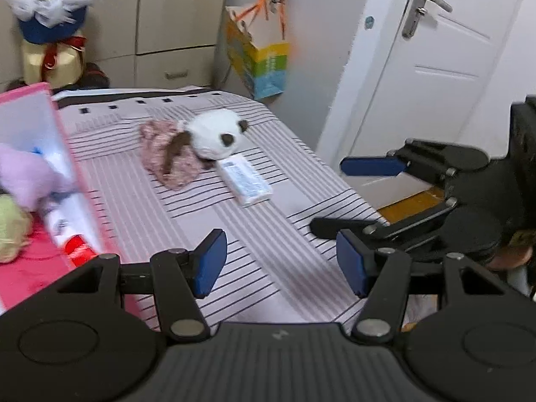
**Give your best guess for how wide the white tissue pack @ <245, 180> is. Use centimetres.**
I'd put it at 4.4 cm.

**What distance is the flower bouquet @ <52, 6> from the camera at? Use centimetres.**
I'd say 51.7 cm.

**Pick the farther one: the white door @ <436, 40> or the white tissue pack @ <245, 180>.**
The white door, I'd say.

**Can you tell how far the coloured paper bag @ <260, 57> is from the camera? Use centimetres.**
Looks like 82.5 cm.

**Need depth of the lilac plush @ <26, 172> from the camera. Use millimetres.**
The camera is 230 mm from the lilac plush @ <26, 172>.

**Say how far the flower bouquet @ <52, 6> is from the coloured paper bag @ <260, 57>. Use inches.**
I get 22.0 in.

